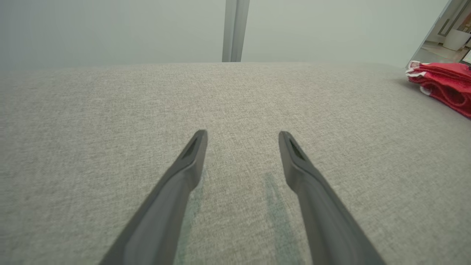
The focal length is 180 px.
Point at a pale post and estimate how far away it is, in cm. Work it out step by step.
Pixel: (236, 29)
Opposite edges: (224, 30), (245, 31)
Apparent size = sqrt((245 - 224)^2 + (31 - 30)^2) = 21 px
Actual size: about 7.0 cm
Depth = focal length * actual size / apparent size = 180 * 7.0 / 21 = 60.0 cm
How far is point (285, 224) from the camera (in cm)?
10.0
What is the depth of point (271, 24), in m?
0.60
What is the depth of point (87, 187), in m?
0.10
